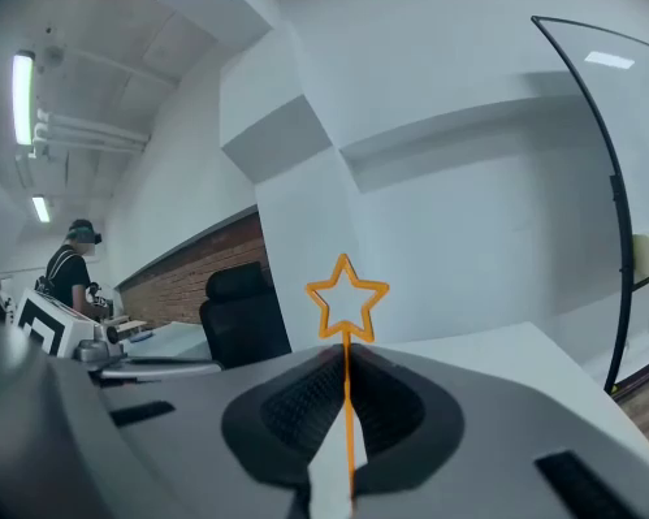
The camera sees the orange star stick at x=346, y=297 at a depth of 66.9 cm.
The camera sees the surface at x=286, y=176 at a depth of 72.7 cm.
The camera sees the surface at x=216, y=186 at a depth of 101.4 cm.
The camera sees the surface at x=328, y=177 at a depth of 64.8 cm.
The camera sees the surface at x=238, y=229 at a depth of 114.3 cm.
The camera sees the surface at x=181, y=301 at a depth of 163.5 cm.
